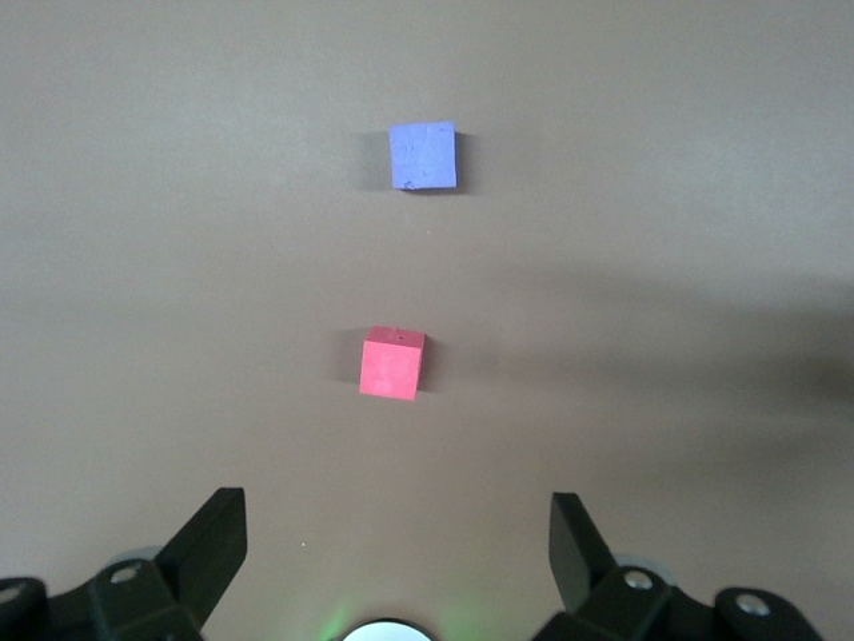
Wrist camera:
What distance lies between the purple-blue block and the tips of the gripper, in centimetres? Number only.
39.9
